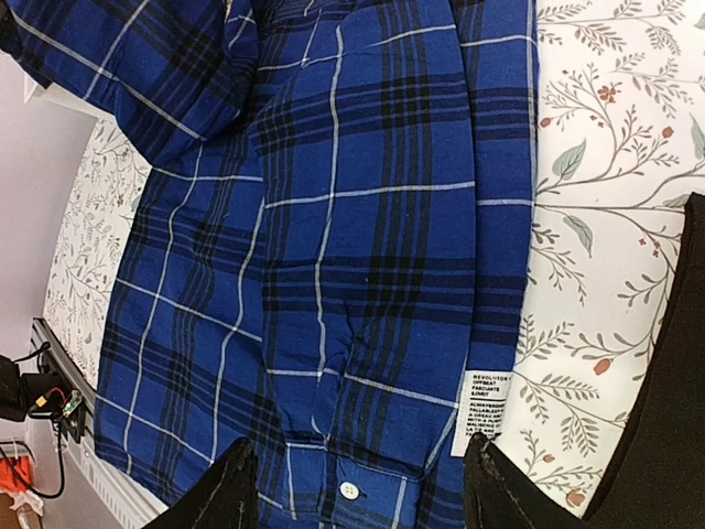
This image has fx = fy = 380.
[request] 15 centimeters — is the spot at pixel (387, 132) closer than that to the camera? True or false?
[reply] False
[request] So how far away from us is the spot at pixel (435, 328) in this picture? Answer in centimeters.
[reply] About 20.4 centimeters
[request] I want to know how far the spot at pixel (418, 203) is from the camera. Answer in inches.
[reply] About 8.9 inches
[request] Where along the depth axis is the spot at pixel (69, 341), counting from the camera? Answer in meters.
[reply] About 0.445 meters
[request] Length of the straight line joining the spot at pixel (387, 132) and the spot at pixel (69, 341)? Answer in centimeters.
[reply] About 53.5 centimeters
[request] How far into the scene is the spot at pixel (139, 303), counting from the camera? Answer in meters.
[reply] About 0.325 meters
